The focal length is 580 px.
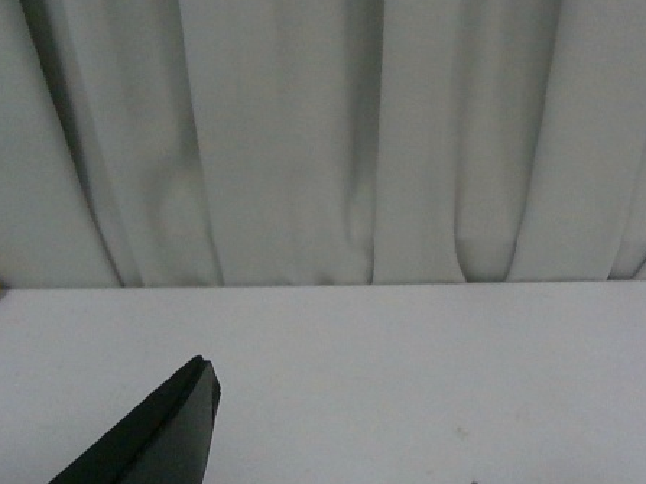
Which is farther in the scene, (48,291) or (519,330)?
(48,291)

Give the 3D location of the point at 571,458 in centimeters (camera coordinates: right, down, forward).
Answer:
(16.5, 14.4, 36.9)

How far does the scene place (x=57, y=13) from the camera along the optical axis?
0.43 meters

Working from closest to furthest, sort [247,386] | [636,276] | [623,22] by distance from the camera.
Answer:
[623,22] → [247,386] → [636,276]

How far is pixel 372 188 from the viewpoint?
48.1cm

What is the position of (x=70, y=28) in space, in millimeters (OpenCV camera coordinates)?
(-173, -147, 407)

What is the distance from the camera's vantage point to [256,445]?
1.311 feet

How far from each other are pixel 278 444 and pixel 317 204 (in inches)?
7.63

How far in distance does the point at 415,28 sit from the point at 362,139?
10.1cm

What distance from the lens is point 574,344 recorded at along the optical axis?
456 millimetres

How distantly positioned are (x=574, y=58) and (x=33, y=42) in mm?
398

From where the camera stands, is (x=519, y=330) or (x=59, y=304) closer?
(x=519, y=330)

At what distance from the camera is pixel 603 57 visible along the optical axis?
1.265ft

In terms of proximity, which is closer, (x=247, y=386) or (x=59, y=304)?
(x=247, y=386)

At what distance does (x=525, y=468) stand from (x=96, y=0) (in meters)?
0.42

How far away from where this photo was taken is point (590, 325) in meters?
0.47

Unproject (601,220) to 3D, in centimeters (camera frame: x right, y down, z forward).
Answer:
(23.7, -1.8, 46.9)

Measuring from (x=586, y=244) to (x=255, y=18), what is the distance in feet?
1.09

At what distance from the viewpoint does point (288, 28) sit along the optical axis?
0.40 meters

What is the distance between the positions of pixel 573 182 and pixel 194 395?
0.42m

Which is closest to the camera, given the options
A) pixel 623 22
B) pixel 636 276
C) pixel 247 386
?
pixel 623 22

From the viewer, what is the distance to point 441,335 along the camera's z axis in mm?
478

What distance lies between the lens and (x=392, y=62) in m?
0.40
